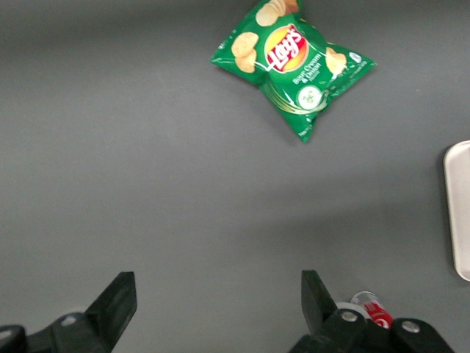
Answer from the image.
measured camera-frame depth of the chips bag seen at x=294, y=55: 41.6 centimeters
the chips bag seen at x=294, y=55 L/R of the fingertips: Right
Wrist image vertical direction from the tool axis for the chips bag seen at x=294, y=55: Up
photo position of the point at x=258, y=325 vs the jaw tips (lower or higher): Lower
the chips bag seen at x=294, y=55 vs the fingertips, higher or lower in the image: Higher
